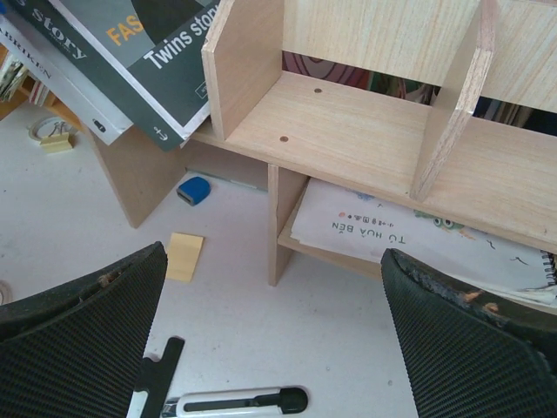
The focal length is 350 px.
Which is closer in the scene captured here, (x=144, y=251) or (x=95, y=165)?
(x=144, y=251)

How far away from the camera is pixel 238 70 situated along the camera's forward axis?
1.003ft

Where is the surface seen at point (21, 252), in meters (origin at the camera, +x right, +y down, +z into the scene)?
(-0.400, 0.063, 0.533)

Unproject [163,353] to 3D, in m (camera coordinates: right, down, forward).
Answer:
(-0.147, 0.181, 0.442)

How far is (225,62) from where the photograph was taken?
0.927ft

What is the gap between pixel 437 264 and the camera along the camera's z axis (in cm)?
37.3

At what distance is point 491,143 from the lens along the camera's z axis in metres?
0.33

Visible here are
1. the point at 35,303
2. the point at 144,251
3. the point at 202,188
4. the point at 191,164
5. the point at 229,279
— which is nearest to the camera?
the point at 35,303

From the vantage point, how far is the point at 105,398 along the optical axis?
9.8cm

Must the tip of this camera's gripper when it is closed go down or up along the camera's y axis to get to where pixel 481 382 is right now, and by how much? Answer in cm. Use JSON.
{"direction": "down", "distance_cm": 2.1}

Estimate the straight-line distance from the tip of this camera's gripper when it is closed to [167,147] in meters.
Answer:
0.20

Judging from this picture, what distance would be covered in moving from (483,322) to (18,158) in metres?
0.82

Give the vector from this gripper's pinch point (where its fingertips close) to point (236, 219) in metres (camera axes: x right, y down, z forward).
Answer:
(-0.068, -0.007, 0.434)

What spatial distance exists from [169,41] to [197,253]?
1.057 feet

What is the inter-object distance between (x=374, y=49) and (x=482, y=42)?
0.13m

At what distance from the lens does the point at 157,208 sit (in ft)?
1.95

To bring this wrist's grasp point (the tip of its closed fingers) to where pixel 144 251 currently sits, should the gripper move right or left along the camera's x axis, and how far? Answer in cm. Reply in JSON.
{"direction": "left", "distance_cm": 4.9}

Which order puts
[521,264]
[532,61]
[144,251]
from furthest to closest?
1. [521,264]
2. [532,61]
3. [144,251]

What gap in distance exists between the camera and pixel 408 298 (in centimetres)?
12.1

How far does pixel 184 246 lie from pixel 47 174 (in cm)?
32.8

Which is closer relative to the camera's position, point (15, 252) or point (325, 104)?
point (325, 104)

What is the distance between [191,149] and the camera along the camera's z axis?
68.1 cm

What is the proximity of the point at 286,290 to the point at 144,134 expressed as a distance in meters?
0.31

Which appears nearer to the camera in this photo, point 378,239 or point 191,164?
point 378,239

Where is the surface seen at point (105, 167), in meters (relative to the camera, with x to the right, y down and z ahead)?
(-0.230, -0.060, 0.459)

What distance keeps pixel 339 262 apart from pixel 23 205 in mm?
553

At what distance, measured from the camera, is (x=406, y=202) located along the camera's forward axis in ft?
0.95
